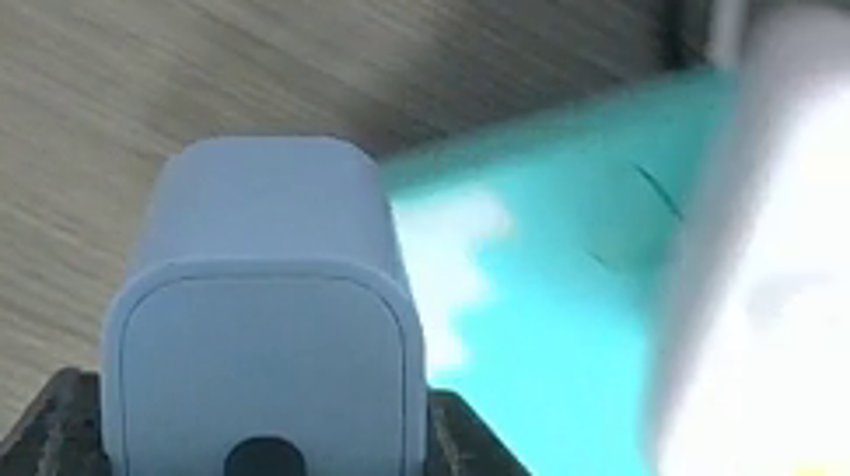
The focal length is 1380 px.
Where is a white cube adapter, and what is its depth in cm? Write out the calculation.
Pixel: (267, 316)
Edges: (103, 413), (425, 413)
Size in pixels = 425 - 103 = 322 px
Real size ≈ 2.7 cm
Depth = focal length * real size / size in pixels = 1380 * 2.7 / 322 = 11.6 cm
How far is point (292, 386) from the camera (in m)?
0.115
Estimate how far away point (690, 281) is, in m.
0.160
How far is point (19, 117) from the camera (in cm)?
26.9
